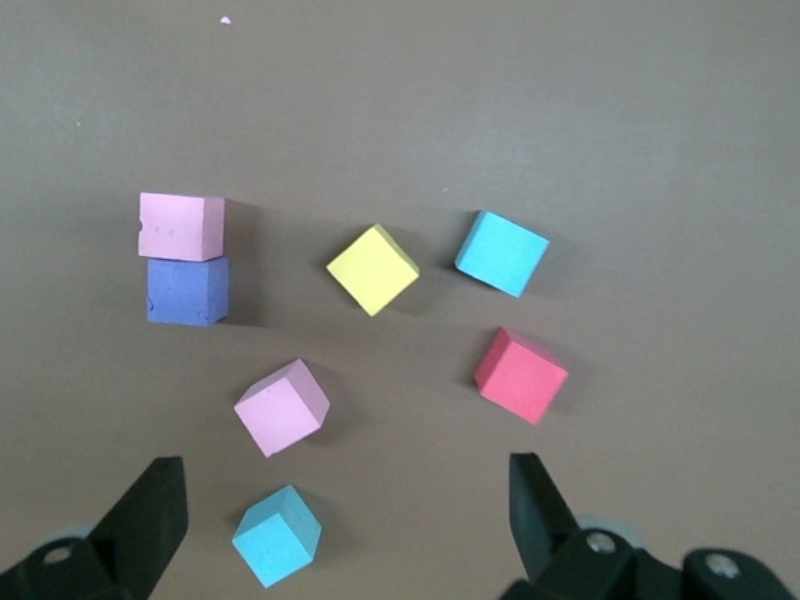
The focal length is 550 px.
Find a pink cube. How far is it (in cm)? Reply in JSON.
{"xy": [180, 226], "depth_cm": 51.3}
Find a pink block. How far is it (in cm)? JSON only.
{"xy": [285, 407], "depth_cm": 52.0}
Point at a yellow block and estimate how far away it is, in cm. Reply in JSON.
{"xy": [373, 269], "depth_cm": 50.3}
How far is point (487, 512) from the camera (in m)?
0.58
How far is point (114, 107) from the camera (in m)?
0.56
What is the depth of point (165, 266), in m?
0.52
